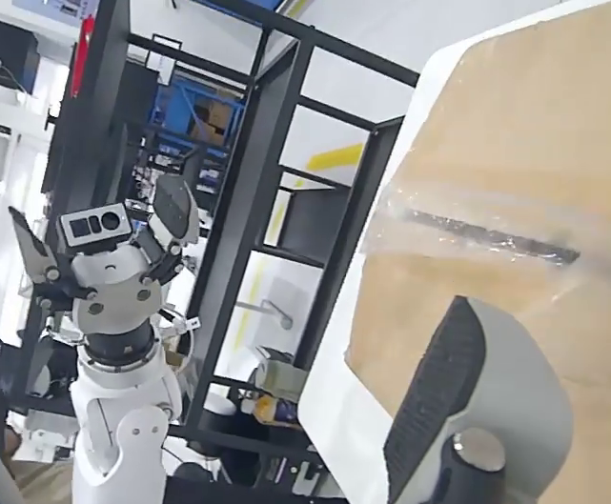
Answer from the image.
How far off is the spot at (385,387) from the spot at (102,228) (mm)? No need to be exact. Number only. 272
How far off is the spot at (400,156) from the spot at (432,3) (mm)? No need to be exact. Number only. 1487
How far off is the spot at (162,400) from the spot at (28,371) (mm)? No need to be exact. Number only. 435
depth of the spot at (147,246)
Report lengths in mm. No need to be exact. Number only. 347
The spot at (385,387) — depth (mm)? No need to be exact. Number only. 321
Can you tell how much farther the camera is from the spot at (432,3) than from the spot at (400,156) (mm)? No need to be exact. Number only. 1193
